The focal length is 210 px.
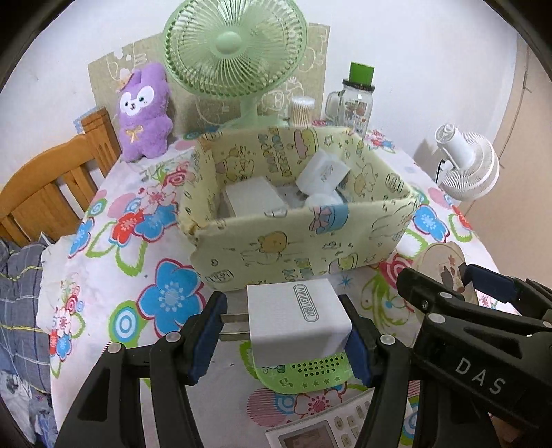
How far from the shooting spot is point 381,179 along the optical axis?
19.5 centimetres

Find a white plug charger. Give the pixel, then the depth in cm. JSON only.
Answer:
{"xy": [298, 318], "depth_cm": 8.8}

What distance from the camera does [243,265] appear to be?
16.3 centimetres

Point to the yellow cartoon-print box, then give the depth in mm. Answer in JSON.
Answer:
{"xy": [293, 248], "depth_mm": 153}

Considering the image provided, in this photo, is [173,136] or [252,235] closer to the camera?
[252,235]

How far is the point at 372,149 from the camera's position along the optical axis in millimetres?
205

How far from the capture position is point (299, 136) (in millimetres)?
237

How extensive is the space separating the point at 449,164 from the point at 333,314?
0.77 m

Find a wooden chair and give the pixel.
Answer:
(45, 186)

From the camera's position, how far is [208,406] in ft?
0.44

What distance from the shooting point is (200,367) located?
0.217ft

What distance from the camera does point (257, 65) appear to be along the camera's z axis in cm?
21.8

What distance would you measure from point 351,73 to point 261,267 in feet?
1.41

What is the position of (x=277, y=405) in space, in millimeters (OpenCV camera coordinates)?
(-1, 137, 138)

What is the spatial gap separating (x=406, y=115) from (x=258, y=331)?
0.78 meters

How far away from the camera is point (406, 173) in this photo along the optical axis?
0.36 meters

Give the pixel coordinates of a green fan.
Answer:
(234, 48)

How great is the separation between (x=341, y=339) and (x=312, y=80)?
0.56 metres

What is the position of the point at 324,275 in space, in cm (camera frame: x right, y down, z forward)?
(4.6, 3.5, 21.0)

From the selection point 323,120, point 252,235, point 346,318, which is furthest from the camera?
point 323,120

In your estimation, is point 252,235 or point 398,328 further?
point 398,328
